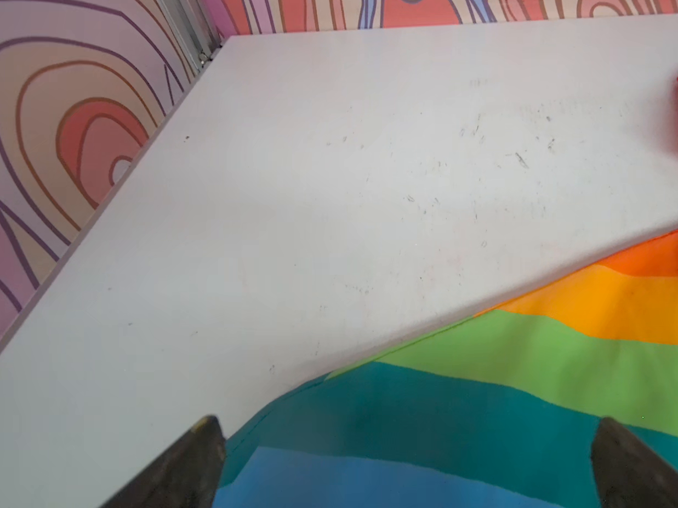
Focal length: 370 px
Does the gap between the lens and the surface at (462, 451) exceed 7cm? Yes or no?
Yes
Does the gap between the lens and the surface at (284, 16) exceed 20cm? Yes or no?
Yes
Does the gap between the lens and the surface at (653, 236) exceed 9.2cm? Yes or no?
Yes
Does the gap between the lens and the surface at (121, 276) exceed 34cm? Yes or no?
No
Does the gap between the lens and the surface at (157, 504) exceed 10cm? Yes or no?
No
